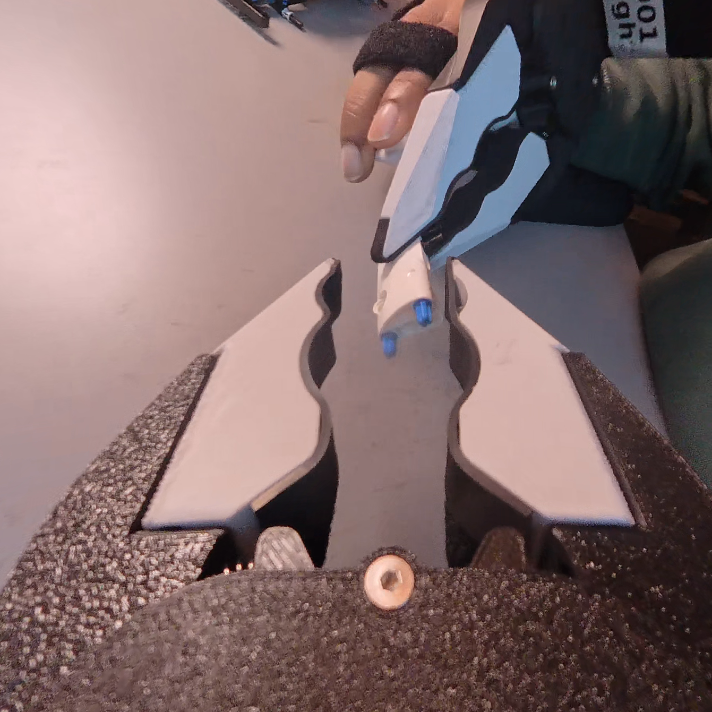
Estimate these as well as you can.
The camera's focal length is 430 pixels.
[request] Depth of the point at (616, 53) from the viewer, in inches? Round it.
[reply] 7 in
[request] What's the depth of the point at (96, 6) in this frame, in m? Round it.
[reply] 0.29 m
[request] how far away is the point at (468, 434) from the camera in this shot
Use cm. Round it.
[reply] 8 cm
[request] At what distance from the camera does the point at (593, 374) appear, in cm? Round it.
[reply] 9 cm
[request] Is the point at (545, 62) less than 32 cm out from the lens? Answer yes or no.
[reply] yes
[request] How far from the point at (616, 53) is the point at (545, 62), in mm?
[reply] 57 mm
